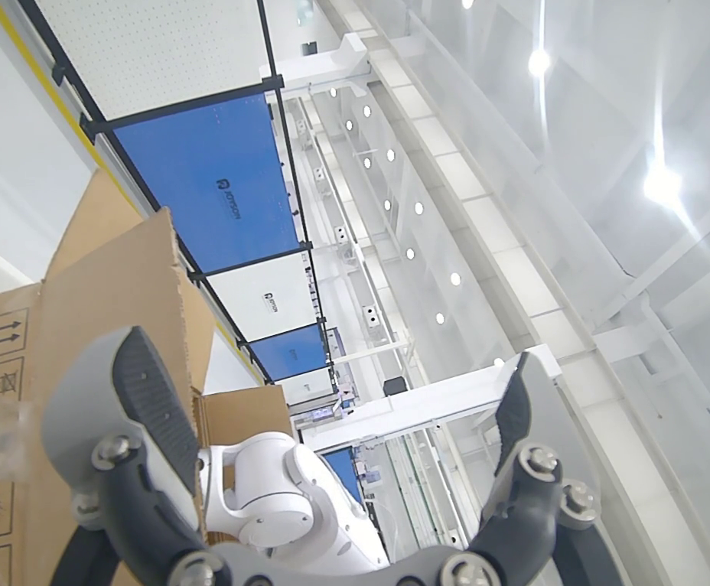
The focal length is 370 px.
Is pixel [600, 78] at less than 300 cm from the camera?
no
Is pixel [328, 1] less than 400 cm from the camera?
no
Who is nearer to the camera, pixel [687, 188] or pixel [520, 228]?
pixel [687, 188]
Pixel [106, 101] is how far from the camera? Give it in cm.
approx. 198 cm
